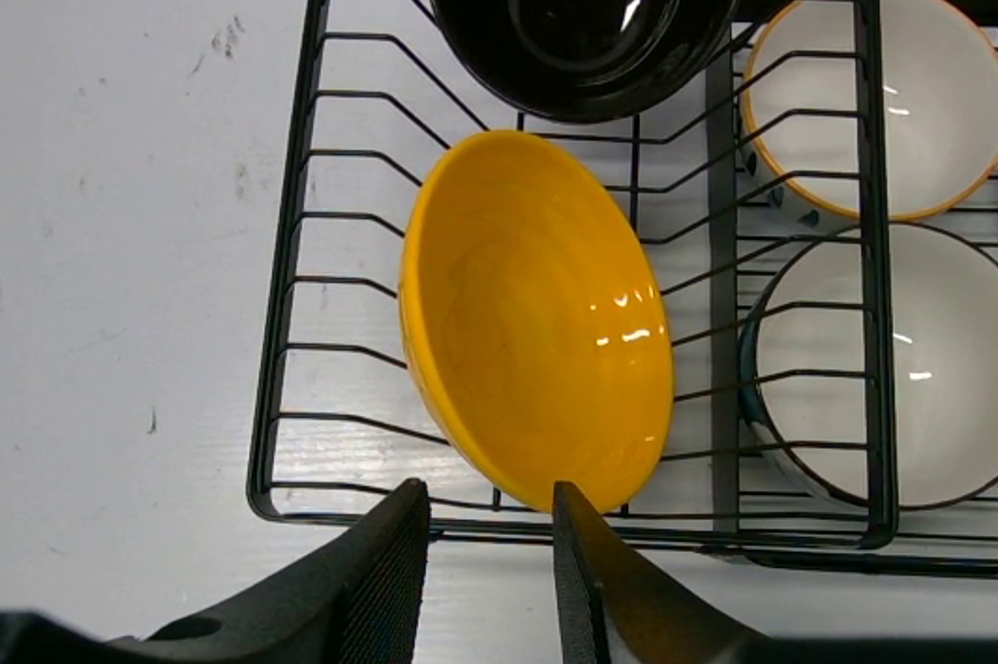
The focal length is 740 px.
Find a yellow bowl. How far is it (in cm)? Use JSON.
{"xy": [529, 301], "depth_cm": 25.4}
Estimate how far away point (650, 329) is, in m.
0.275
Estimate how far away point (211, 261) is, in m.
0.384
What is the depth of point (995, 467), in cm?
27.3
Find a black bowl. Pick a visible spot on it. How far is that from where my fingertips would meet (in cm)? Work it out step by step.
Where the fingertips would meet: at (487, 495), depth ≈ 14.9 cm
Black bowl: at (576, 36), depth ≈ 30.2 cm
Ahead = object depth − fingertip depth = 30.2 − 14.9 = 15.3 cm
Right of the fingertips ≈ 3.1 cm
Down from the fingertips ≈ -17.1 cm
Straight-line distance = √(ahead² + right² + down²) = √(15.3² + 3.1² + (-17.1)²) = 23.2 cm
